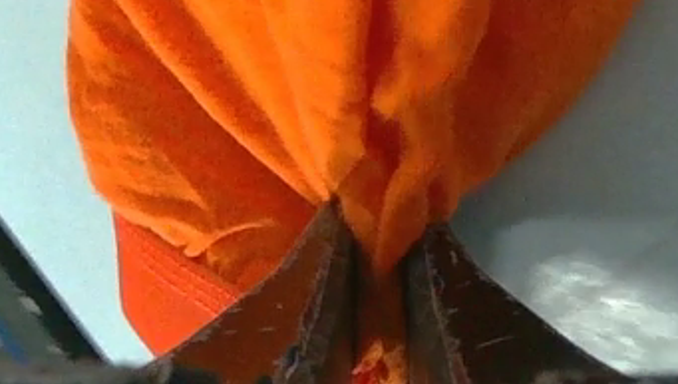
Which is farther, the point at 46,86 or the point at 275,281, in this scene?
the point at 46,86

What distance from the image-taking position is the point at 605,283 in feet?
0.424

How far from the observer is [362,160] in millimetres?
114

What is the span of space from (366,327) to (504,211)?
3.2 cm

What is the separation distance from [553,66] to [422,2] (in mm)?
19

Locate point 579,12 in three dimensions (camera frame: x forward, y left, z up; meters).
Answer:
(0.100, -0.029, 0.022)

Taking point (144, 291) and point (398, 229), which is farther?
point (144, 291)

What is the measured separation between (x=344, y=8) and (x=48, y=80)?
15.8cm

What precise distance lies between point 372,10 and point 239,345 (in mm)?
45

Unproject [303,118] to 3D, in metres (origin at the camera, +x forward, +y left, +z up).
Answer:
(0.118, 0.005, 0.010)

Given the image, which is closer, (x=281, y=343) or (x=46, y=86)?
(x=281, y=343)

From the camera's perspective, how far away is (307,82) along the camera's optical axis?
0.367 feet

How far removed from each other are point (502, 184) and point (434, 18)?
0.041m

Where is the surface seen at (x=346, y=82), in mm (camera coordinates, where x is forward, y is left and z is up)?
(108, -1, 14)

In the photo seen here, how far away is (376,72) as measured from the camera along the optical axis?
4.27 inches

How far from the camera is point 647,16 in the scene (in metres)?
0.101

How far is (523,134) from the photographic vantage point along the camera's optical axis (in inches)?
4.51

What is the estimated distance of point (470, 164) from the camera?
117mm

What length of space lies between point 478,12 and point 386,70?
14 mm

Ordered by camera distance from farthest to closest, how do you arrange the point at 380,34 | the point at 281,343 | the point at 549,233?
the point at 549,233
the point at 380,34
the point at 281,343

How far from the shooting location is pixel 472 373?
7.5 centimetres

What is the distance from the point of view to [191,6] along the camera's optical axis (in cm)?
12.8

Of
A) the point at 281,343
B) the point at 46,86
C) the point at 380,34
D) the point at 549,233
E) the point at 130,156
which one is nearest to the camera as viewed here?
the point at 281,343
